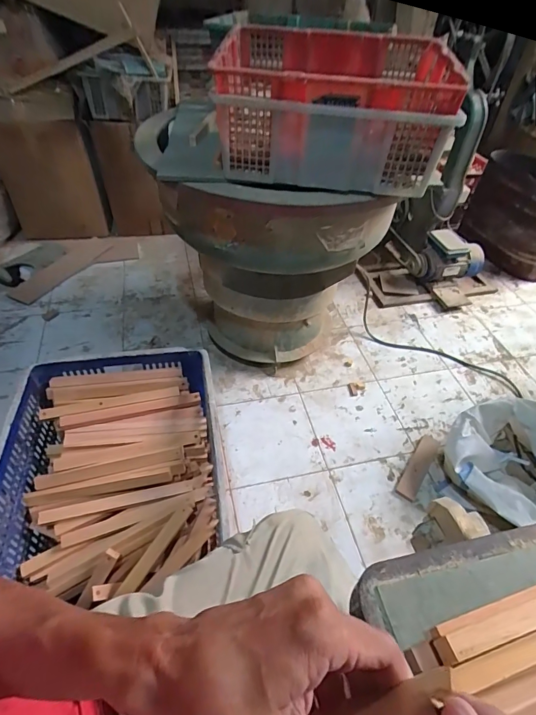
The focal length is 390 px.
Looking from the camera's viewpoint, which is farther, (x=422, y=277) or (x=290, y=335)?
(x=422, y=277)

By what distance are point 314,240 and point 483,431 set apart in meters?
0.755

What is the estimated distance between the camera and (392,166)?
31.39 inches

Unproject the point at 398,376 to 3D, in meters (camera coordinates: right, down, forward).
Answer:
(0.487, 0.073, 1.467)

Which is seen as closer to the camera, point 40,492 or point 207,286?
point 40,492

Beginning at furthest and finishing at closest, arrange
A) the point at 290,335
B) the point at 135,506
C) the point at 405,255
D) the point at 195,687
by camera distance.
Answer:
the point at 405,255 → the point at 290,335 → the point at 135,506 → the point at 195,687

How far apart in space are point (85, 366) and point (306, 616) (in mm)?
924

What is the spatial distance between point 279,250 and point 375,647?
0.892 m

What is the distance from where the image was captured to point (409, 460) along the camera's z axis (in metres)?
1.223

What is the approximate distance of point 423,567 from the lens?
37.8 centimetres

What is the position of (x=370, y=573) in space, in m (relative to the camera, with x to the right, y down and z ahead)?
(0.097, 0.205, 0.372)

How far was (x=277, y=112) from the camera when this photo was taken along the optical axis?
0.743 m

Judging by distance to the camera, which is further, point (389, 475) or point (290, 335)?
point (290, 335)

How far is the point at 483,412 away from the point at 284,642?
45.38 inches

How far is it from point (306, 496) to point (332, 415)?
307 millimetres

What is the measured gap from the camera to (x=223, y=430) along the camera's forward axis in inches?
50.13

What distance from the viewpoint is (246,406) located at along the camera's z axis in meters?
1.343

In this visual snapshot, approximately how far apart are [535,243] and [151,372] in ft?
6.064

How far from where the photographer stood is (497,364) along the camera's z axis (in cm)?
155.0

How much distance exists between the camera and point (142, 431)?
35.78 inches

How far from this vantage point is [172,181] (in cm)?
87.9

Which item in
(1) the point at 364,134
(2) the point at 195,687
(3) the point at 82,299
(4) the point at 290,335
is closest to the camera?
(2) the point at 195,687

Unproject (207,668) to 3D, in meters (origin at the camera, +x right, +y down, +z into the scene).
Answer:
(-0.026, 0.134, 0.169)
